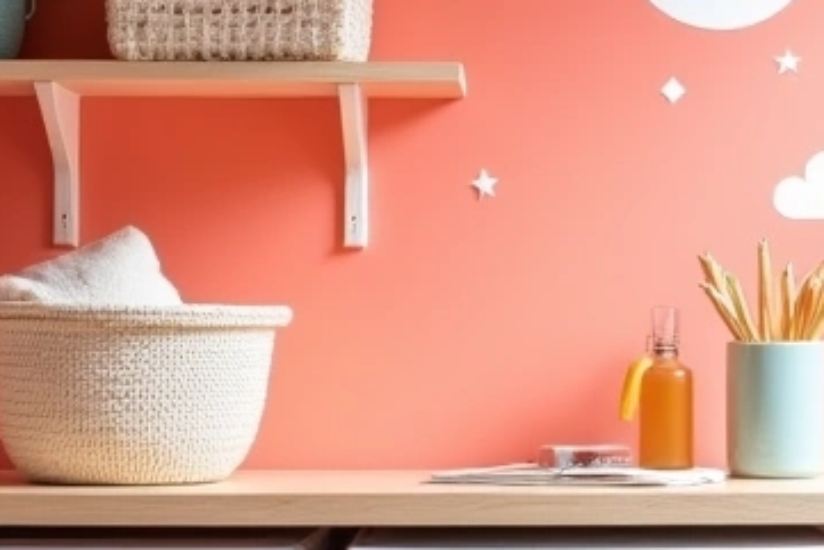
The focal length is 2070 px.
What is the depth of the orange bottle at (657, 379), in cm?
263.3
